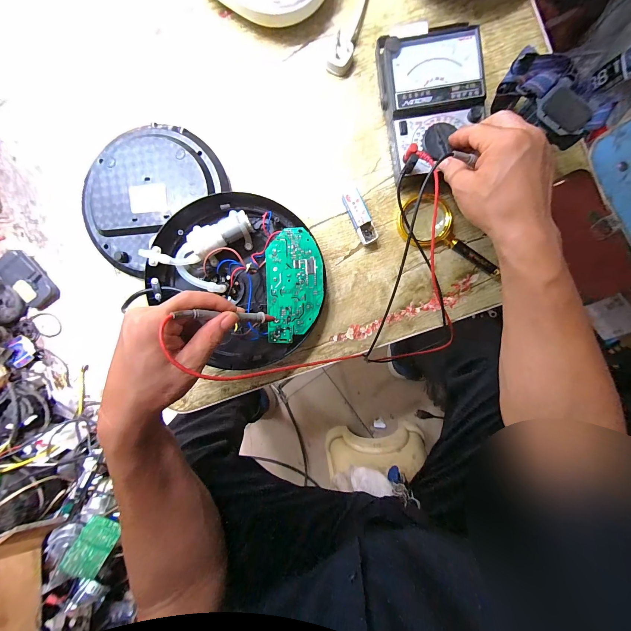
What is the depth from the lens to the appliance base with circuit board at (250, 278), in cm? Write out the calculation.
Edges: (145, 280), (326, 280)
Actual size across the line of sight ≈ 23.9 cm
Size in pixels = 326 - 145 = 181 px
Focal length ≈ 280 px
Depth = focal length × actual size / size in pixels = 280 × 23.9 / 181 = 37.0 cm
